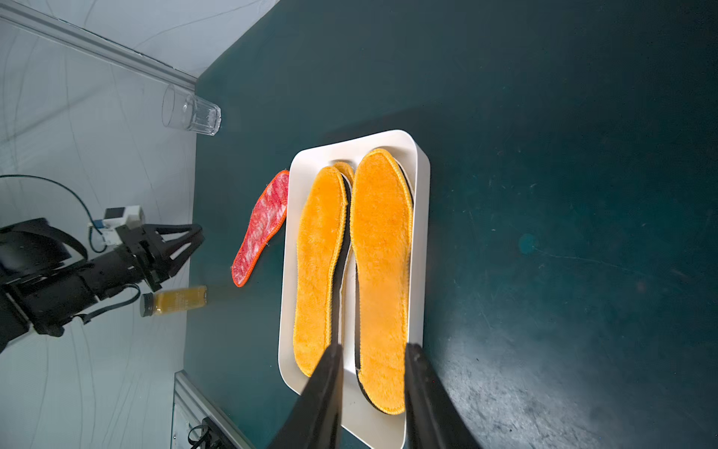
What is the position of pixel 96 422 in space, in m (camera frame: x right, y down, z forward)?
(-0.616, 0.435, 0.581)

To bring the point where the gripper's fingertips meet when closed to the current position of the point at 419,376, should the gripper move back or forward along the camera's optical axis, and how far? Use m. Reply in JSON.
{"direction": "back", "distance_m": 0.018}

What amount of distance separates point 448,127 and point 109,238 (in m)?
0.471

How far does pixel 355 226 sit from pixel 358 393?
17.3 cm

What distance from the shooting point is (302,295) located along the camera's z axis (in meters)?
0.312

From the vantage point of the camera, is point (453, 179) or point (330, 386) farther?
point (453, 179)

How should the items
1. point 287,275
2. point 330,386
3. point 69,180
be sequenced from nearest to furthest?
1. point 330,386
2. point 287,275
3. point 69,180

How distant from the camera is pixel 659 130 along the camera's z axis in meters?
0.158

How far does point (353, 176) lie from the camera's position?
295mm

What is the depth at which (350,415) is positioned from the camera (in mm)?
263

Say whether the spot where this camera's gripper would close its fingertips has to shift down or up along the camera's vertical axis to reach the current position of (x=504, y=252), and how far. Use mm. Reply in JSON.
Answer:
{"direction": "up", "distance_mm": 27}

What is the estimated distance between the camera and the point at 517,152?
0.206 metres

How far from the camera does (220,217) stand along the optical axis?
54.5 centimetres

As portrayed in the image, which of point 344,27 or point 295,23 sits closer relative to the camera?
point 344,27

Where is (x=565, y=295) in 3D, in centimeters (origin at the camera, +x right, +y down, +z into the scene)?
(14.6, 5.0, 18.1)

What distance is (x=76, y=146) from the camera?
54.8 cm

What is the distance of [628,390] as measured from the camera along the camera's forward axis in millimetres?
159

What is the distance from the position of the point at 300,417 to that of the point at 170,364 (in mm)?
842

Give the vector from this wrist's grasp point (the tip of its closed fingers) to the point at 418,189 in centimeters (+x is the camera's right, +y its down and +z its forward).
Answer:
(5.0, -7.6, 13.3)

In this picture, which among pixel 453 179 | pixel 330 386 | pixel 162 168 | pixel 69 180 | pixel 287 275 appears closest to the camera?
pixel 330 386

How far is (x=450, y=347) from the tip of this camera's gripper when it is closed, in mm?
164

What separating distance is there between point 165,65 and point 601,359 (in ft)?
3.012

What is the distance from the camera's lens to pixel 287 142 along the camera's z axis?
0.408m

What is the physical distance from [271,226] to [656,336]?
0.418m

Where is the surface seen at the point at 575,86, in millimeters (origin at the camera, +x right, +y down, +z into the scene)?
(157, -92, 186)

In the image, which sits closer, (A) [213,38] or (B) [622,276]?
(B) [622,276]

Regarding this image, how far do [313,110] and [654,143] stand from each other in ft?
1.153
